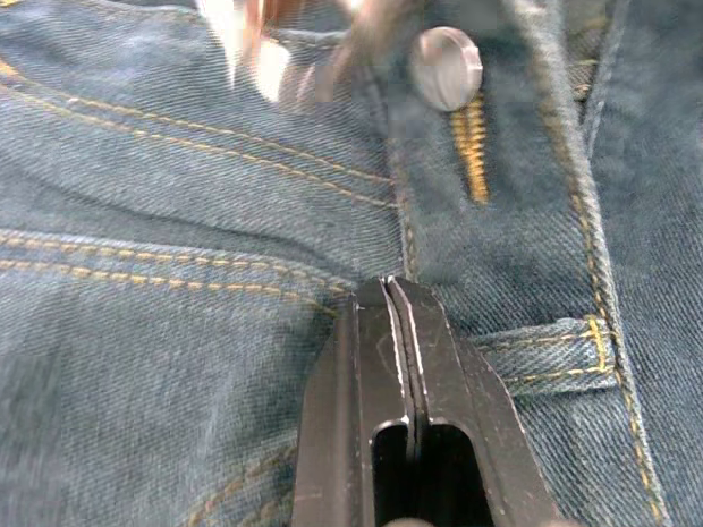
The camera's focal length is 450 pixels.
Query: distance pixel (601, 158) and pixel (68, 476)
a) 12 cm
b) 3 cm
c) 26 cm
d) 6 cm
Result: a
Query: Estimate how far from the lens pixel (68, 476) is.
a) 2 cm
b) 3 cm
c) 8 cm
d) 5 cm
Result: c
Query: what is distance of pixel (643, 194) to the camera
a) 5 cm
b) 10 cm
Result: b
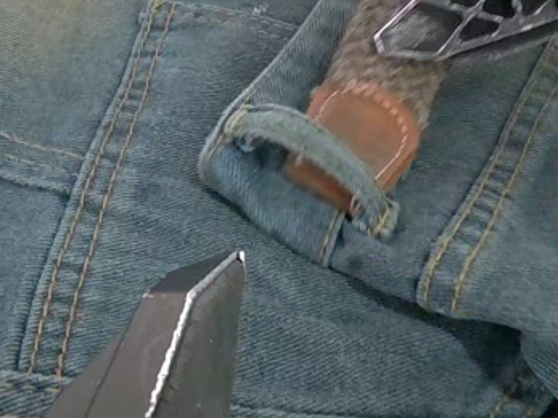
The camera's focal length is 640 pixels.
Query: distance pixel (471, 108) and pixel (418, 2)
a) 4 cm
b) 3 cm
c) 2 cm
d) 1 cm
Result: a
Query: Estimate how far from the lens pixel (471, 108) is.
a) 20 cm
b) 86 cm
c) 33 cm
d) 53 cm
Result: a
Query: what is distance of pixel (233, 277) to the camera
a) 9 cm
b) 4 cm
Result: a
